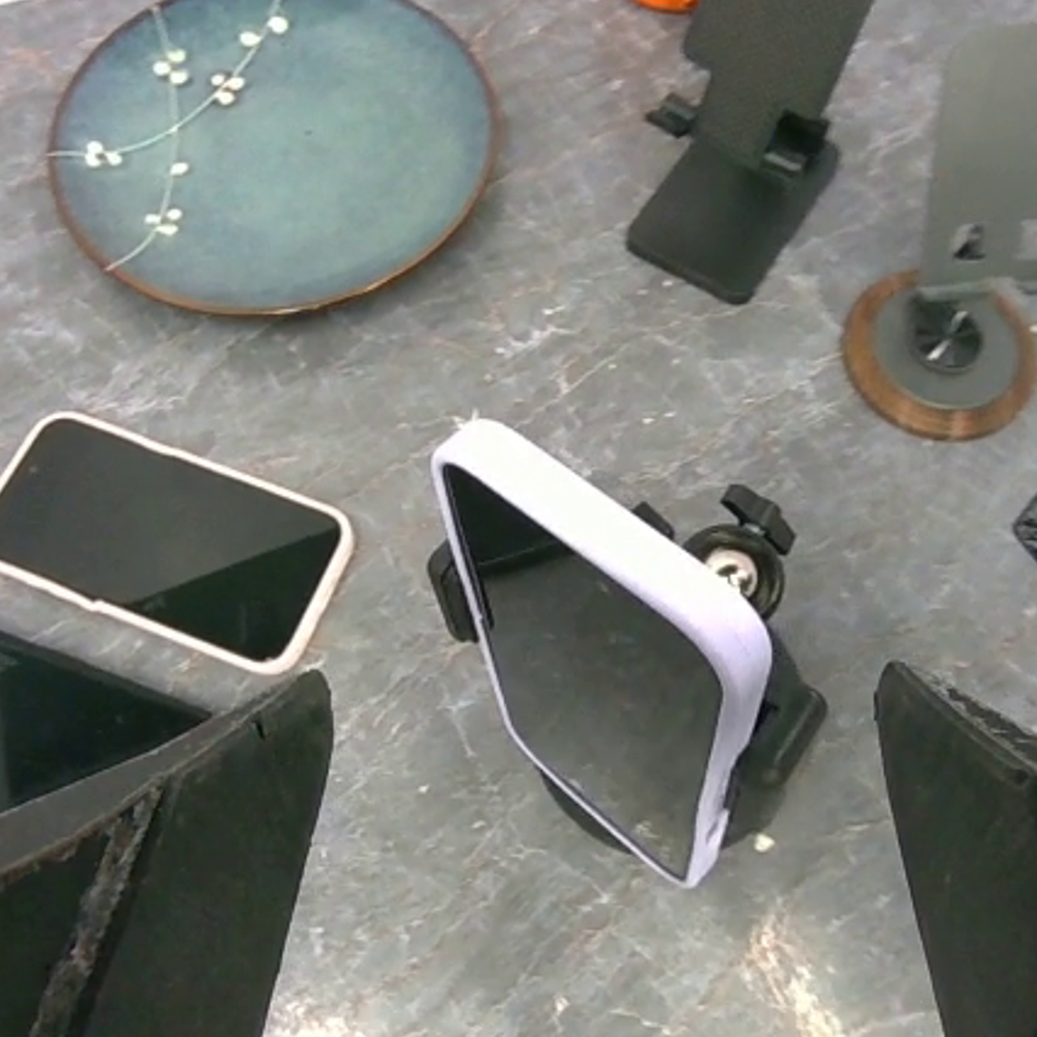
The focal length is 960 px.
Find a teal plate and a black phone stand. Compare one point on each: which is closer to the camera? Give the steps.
Teal plate: at (268, 149), depth ≈ 47.3 cm
Black phone stand: at (743, 551), depth ≈ 22.9 cm
Depths: 22.9 < 47.3
Closer: black phone stand
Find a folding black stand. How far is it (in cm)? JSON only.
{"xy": [729, 215], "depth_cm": 47.2}
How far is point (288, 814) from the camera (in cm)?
13.1
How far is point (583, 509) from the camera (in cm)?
16.2
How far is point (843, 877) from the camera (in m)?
0.372
